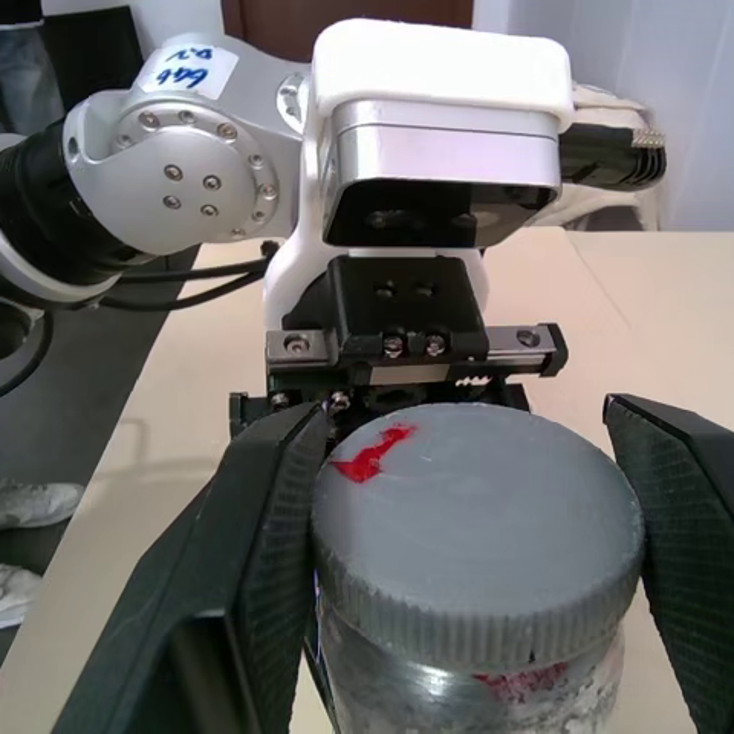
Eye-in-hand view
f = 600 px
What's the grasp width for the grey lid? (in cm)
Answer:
4.3 cm
